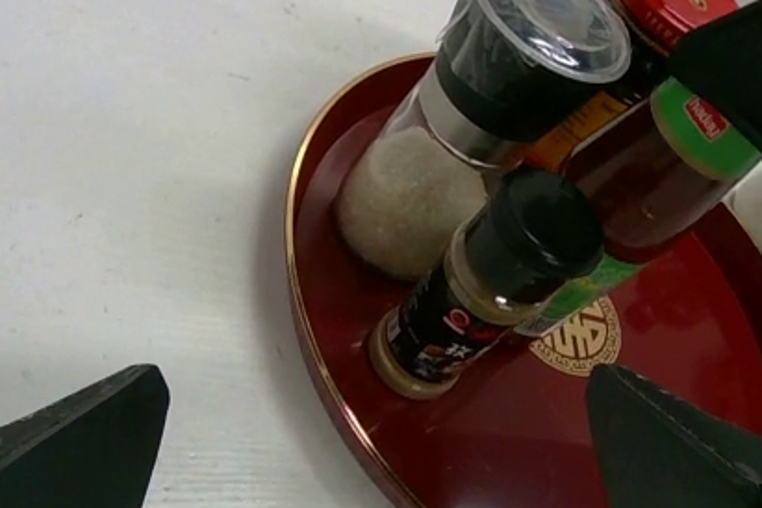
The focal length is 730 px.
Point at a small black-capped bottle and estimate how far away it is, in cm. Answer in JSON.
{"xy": [534, 240], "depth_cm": 21.4}
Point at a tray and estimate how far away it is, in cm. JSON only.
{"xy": [490, 466], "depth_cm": 29.6}
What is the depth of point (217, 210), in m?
0.305
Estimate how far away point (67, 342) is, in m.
0.250
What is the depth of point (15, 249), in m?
0.259
